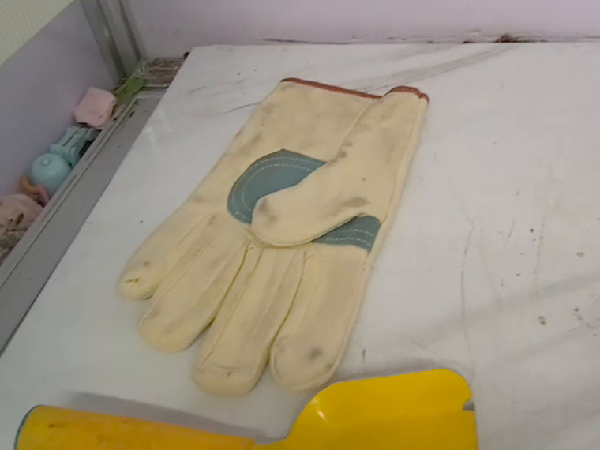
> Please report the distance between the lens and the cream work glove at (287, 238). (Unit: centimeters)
~31.7cm
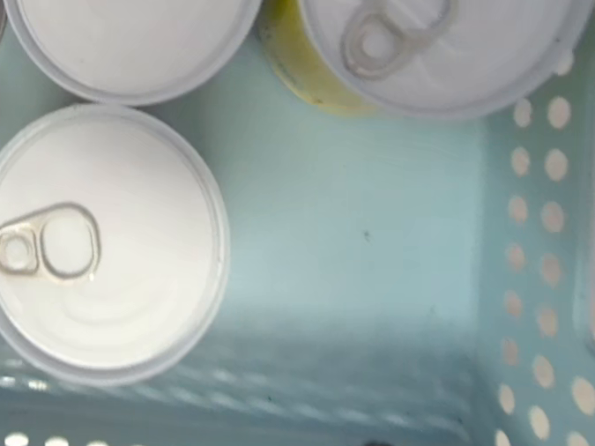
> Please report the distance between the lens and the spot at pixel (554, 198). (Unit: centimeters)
~21.9cm
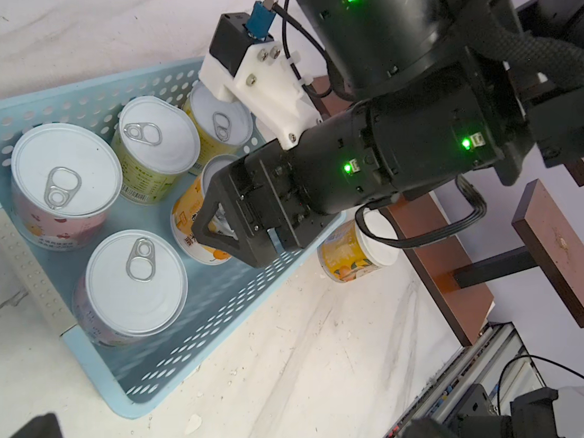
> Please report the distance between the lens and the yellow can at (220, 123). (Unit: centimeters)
~36.4cm
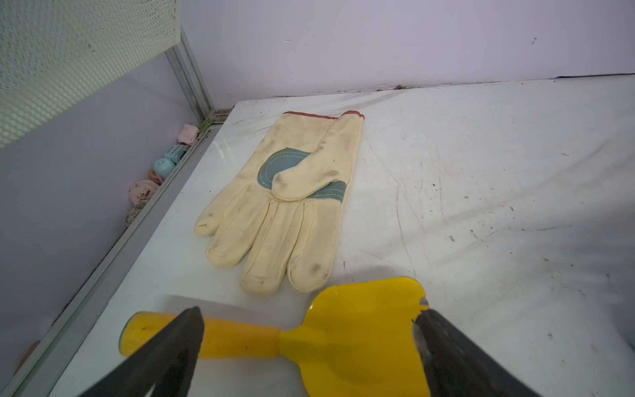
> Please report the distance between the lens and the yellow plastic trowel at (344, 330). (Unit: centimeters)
~15.3cm
